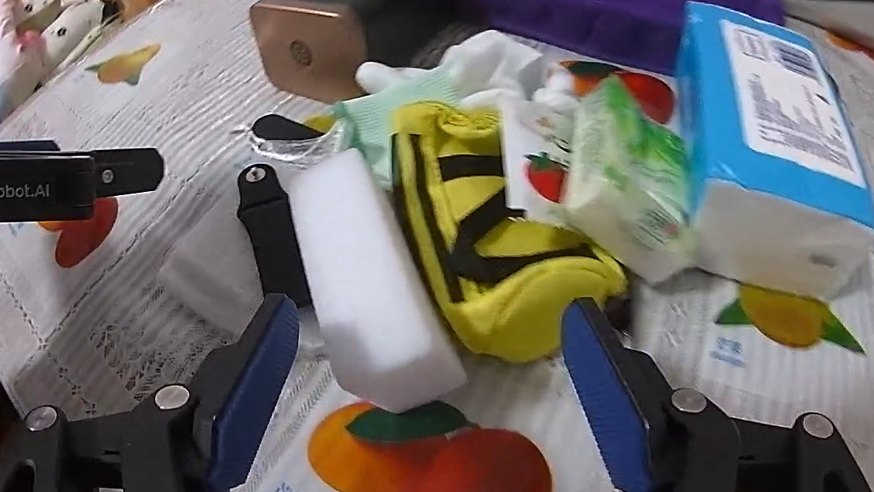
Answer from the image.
How far away from the viewer does the white sponge block @ column 390, row 350 sit? A rough figure will do. Answer in a sentence.
The white sponge block @ column 390, row 350 sits 124 mm from the camera.
How far away from the viewer does the blue tissue pack sit? A rough figure will do. Answer in a sentence.
The blue tissue pack sits 142 mm from the camera.
How far away from the viewer does the yellow pouch sit? A rough figure will do. Answer in a sentence.
The yellow pouch sits 153 mm from the camera.
Determine the physical width of the white sponge block @ column 390, row 350. A rough figure will do. Answer in a sentence.
The white sponge block @ column 390, row 350 measures 32 mm across.
